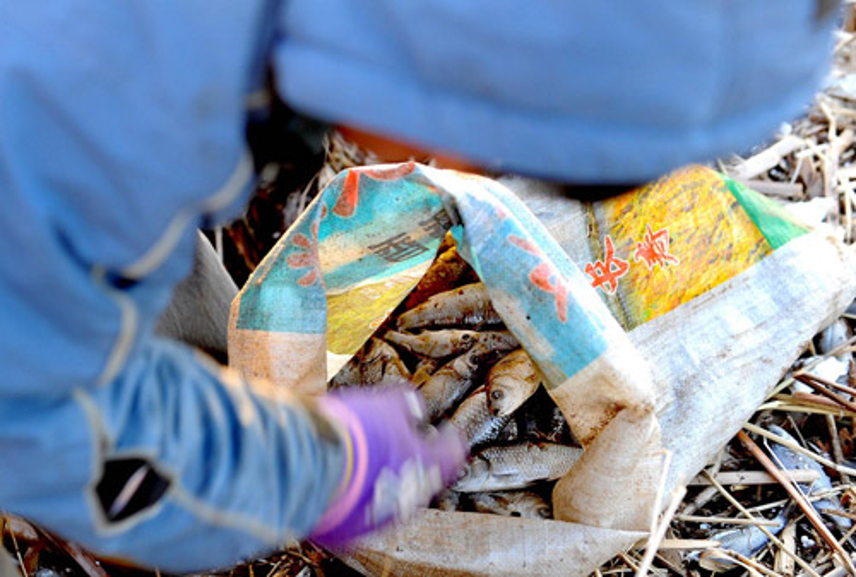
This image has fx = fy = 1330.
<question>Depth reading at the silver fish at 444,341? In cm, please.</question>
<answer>125 cm</answer>
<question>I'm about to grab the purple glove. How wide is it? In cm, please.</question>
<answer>11 cm</answer>
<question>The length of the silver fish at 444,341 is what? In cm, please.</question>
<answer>12 cm</answer>
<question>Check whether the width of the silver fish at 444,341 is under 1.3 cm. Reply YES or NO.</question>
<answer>NO</answer>
